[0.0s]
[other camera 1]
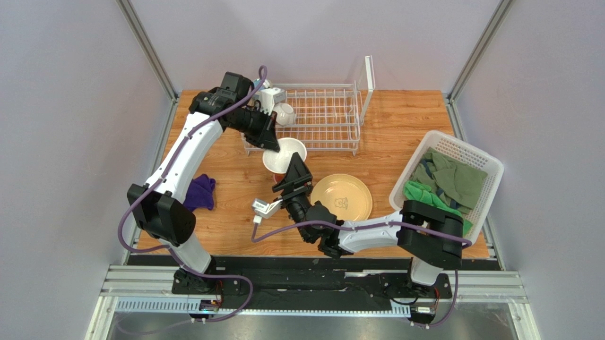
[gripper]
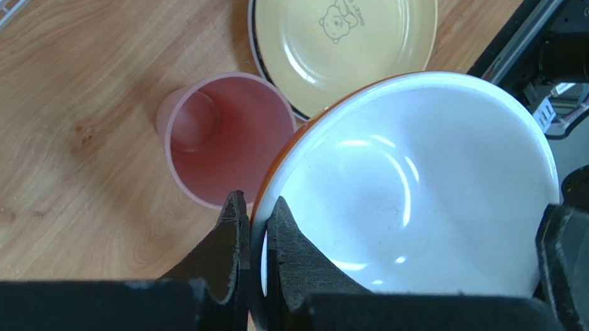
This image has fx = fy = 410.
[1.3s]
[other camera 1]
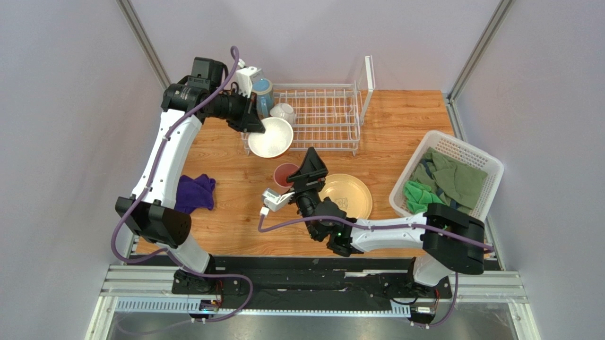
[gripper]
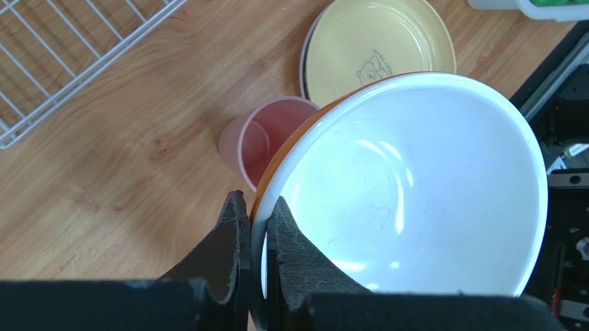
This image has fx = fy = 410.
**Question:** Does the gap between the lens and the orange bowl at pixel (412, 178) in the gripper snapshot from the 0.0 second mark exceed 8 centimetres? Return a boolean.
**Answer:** true

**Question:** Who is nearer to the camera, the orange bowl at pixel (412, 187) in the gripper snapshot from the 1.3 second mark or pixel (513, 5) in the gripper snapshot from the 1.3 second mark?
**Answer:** The orange bowl at pixel (412, 187) in the gripper snapshot from the 1.3 second mark is in front.

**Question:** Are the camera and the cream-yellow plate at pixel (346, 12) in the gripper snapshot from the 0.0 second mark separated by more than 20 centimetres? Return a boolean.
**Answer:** true

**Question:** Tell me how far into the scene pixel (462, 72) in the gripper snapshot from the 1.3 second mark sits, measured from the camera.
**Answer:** 56.4 centimetres from the camera.

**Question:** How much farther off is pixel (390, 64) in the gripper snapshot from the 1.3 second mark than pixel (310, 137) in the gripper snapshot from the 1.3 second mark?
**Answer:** by 38.1 centimetres

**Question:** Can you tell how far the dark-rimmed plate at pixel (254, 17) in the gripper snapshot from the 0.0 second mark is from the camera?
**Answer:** Its depth is about 34.8 centimetres.

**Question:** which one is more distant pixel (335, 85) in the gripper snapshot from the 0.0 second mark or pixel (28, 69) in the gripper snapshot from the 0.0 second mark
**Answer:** The more distant is pixel (335, 85) in the gripper snapshot from the 0.0 second mark.

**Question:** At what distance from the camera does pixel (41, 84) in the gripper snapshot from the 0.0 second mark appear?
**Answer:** 30.5 centimetres, roughly.

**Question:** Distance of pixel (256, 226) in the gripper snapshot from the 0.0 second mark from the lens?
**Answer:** The camera is 11.4 centimetres from pixel (256, 226) in the gripper snapshot from the 0.0 second mark.

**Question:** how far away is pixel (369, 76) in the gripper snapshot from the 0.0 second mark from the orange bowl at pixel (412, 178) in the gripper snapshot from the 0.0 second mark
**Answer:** Best guess: 27.3 centimetres.

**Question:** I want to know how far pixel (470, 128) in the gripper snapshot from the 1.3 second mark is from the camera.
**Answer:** Roughly 15.7 centimetres from the viewpoint.

